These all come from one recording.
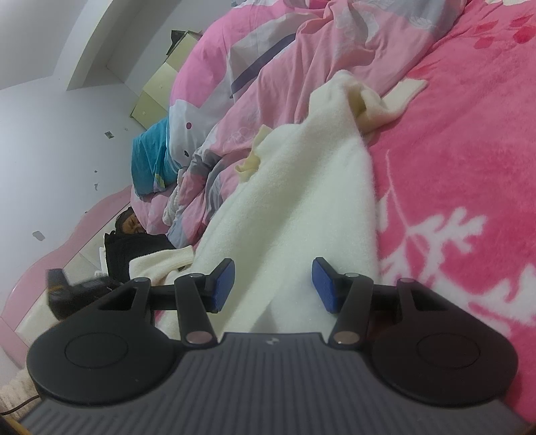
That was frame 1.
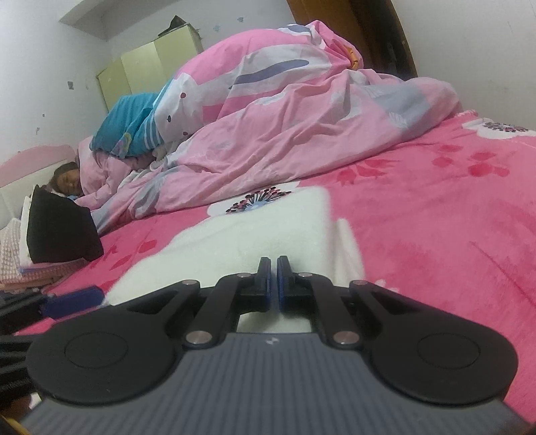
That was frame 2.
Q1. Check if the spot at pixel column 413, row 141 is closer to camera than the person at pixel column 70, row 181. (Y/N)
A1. Y

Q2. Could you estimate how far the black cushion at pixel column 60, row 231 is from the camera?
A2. 0.450 meters

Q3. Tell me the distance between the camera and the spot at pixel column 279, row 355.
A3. 0.050 meters

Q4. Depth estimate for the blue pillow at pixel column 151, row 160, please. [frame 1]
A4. 0.867 meters

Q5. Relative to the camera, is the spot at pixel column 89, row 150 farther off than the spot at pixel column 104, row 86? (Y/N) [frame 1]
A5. N

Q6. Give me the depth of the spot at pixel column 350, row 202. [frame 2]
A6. 0.309 meters

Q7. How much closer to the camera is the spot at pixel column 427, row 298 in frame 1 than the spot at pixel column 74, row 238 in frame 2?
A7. 0.398 meters

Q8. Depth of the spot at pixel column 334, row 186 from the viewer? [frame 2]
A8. 0.380 meters

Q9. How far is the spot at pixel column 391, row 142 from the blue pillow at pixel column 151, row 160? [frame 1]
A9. 0.882 meters

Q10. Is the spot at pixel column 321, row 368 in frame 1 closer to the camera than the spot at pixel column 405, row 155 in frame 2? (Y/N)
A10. Y

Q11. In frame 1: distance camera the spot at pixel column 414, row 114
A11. 0.211 meters

